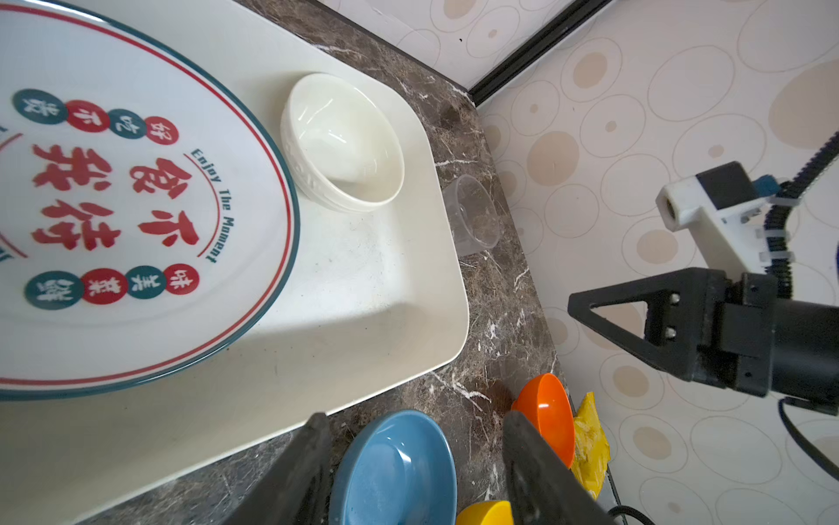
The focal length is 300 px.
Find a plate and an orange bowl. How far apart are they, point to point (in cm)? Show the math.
Plate: pixel (150, 215), depth ≈ 17.9 cm
Orange bowl: pixel (534, 398), depth ≈ 38.0 cm
Offset in the image plane ≈ 36.7 cm
Depth offset = 38.0 - 17.9 = 20.1 cm
Total distance = √(offset in the image plane² + depth offset²) = √(36.7² + 20.1²) = 41.8 cm
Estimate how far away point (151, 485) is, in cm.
11.0
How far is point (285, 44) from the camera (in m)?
0.23
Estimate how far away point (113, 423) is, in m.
0.16
